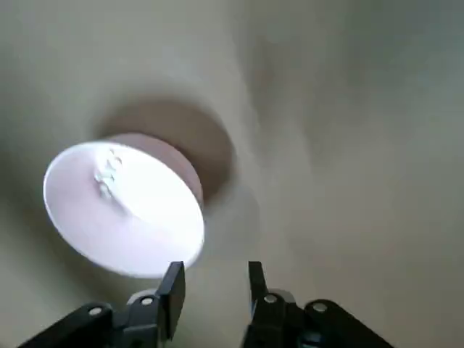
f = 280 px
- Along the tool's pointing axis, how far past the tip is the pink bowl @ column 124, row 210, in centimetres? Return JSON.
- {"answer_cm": 9.8}
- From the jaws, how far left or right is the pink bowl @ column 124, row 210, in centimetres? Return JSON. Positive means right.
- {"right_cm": -9.0}
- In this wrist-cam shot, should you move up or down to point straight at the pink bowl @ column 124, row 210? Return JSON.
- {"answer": "up"}
